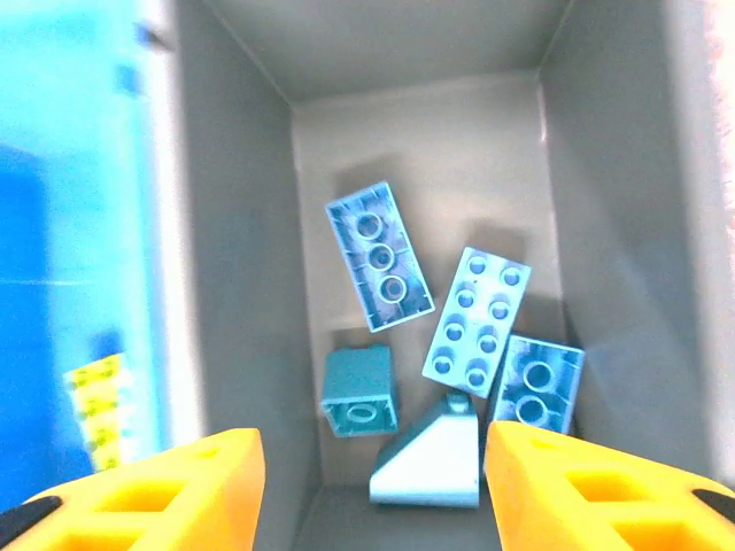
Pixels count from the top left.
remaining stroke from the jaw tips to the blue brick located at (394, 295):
4.8in
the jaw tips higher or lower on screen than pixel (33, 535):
higher
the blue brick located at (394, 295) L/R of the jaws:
right
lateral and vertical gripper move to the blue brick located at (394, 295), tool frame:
0.5in right / 1.1in down
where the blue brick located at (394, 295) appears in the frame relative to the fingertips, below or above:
above
